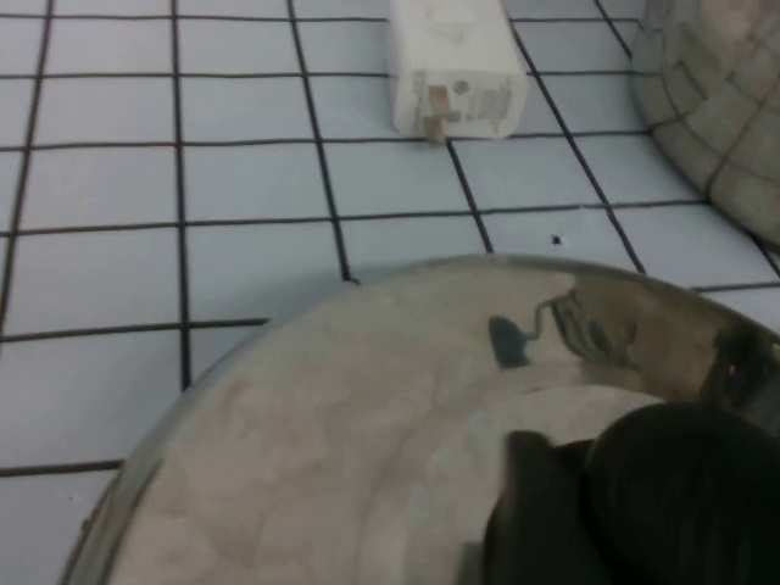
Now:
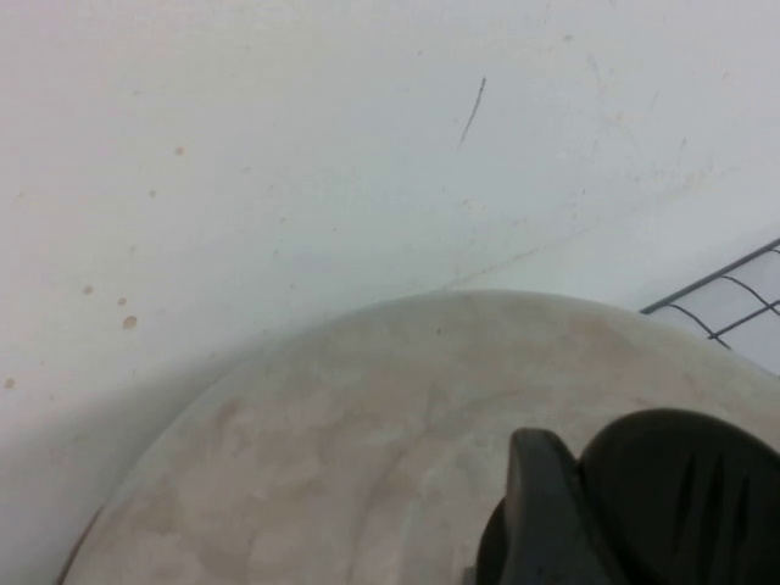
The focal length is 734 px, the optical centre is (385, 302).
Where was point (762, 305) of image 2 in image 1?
out of view
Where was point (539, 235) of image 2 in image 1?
out of view
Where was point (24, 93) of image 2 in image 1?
out of view
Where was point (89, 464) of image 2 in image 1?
out of view
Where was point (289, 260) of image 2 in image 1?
out of view
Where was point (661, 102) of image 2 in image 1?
out of view
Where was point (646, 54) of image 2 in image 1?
out of view
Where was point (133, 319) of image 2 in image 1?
out of view
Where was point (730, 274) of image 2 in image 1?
out of view
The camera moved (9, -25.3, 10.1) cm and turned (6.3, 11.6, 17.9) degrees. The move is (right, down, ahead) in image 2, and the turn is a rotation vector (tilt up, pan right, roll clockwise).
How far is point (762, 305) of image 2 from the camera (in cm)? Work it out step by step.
Match in image 1: out of view, so can't triangulate
Depth by eye ≈ 50.4 cm
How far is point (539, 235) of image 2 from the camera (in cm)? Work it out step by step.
Match in image 1: out of view, so can't triangulate
Depth by eye ≈ 39.5 cm
